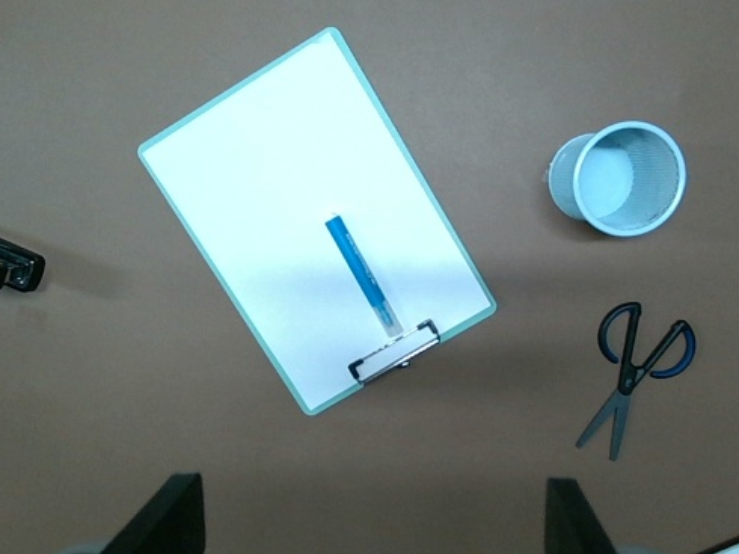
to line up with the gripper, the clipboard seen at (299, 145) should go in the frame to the right.
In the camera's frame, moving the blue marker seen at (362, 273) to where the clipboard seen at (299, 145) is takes 5.9 centimetres to the left, 12.1 centimetres up and 0.8 centimetres back.
